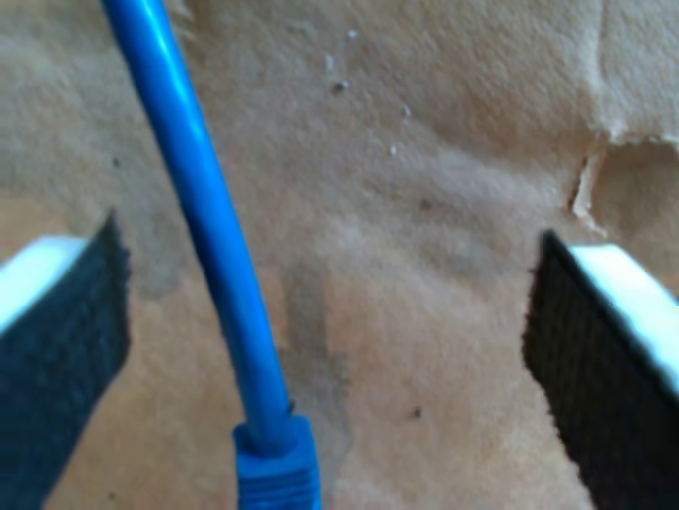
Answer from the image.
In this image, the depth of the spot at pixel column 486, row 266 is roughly 0.096 m.
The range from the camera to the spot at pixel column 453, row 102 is 0.088 m.
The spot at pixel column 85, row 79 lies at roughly 0.085 m from the camera.
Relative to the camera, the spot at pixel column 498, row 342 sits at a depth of 0.100 m.
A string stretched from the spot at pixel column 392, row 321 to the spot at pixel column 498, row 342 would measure 0.017 m.
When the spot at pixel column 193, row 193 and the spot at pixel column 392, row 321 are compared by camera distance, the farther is the spot at pixel column 392, row 321.
